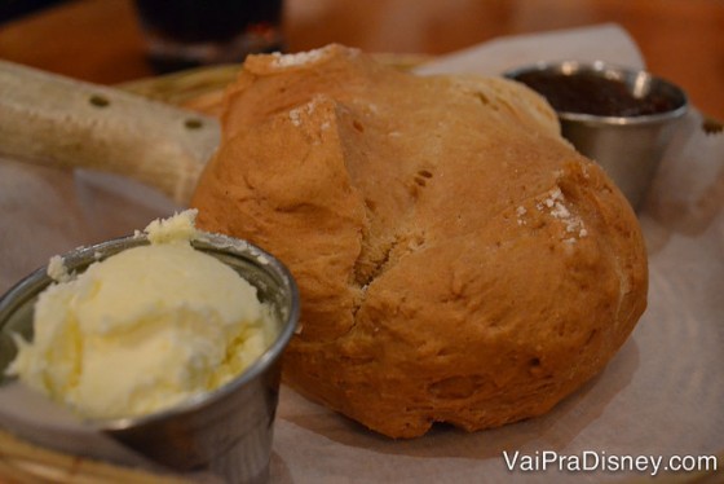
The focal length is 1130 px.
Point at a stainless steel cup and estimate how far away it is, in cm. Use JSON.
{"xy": [621, 127], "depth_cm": 37.0}
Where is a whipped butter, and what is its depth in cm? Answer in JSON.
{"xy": [142, 329], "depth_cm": 23.4}
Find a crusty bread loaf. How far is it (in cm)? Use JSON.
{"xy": [424, 240], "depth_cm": 28.0}
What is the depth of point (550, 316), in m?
0.268
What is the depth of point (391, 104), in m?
0.316
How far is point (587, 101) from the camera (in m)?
0.391
